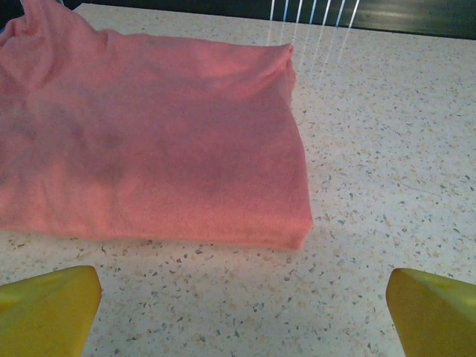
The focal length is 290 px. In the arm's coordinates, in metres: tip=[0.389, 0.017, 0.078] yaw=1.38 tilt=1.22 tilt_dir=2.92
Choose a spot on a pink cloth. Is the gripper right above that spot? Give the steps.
Pink cloth: pixel (137, 137)
Where the gripper would land: (232, 338)
Error right in the image ≈ -0.062 m
Error up in the image ≈ 0.100 m
Image right, in the arm's axes = (cos(yaw), sin(yaw)) = (cos(1.38), sin(1.38)) = (0.190, 0.982)
Image up, in the arm's axes = (-sin(yaw), cos(yaw)) = (-0.982, 0.190)
Move = error right · image right + error up · image up = -0.062 · (0.190, 0.982) + 0.100 · (-0.982, 0.190) = (-0.110, -0.042) m
Goal = tip + move = (0.389, 0.017) + (-0.110, -0.042) = (0.279, -0.025) m
Distance to move = √((-0.110)² + (-0.042)²) = 0.118 m
Lined up (within 0.02 m)? 0.118 ≥ 0.02, so no
